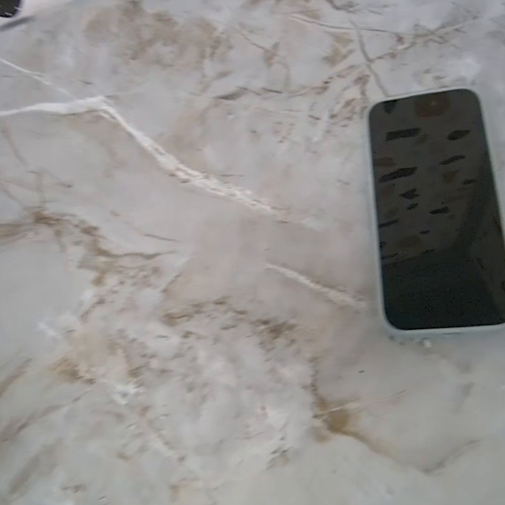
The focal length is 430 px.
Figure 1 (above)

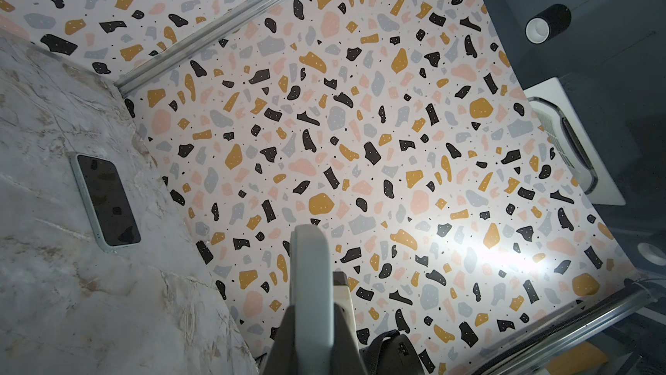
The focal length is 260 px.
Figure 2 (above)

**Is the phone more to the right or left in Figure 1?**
right

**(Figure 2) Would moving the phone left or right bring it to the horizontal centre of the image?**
right

